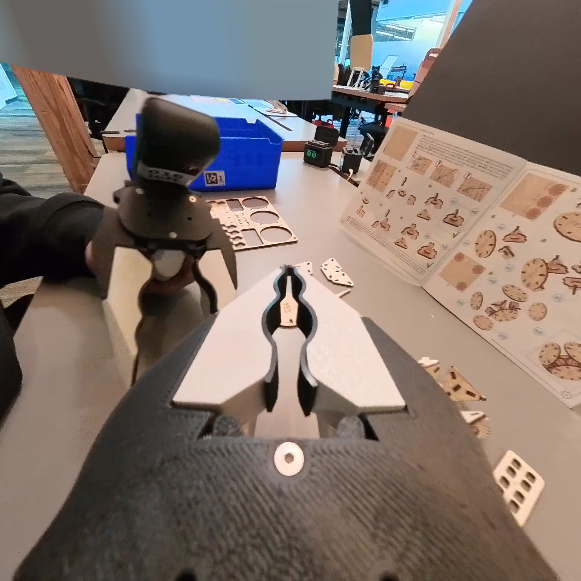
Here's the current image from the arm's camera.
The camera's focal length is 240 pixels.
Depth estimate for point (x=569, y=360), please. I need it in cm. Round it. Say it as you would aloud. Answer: twenty-three centimetres
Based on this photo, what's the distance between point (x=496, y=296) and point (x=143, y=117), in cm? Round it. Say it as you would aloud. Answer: thirty-six centimetres
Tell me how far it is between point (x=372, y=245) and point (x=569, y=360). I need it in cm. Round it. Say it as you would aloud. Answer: twenty-five centimetres
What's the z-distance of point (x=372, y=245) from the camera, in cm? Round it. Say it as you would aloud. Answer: thirty-nine centimetres
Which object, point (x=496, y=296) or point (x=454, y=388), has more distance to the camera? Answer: point (x=496, y=296)
